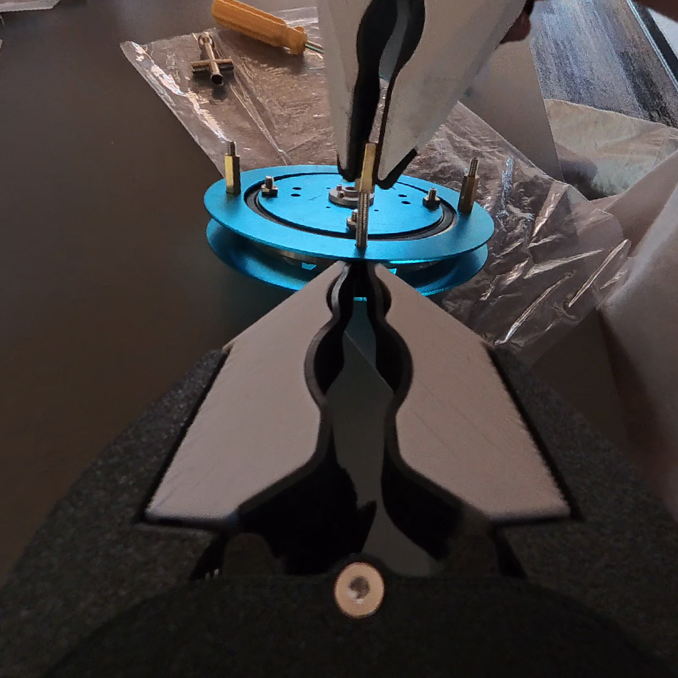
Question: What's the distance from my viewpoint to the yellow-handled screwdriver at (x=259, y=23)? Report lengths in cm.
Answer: Its depth is about 29.1 centimeters.

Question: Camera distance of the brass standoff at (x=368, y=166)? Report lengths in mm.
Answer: I'd say 129 millimeters.

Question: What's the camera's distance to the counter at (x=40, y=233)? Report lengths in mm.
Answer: Maybe 209 millimeters.

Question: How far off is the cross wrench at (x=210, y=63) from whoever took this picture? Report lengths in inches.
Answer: 10.7 inches.

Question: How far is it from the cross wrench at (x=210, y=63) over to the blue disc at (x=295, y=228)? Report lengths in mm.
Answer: About 188 millimeters.

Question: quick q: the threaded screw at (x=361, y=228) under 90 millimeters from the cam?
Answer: no

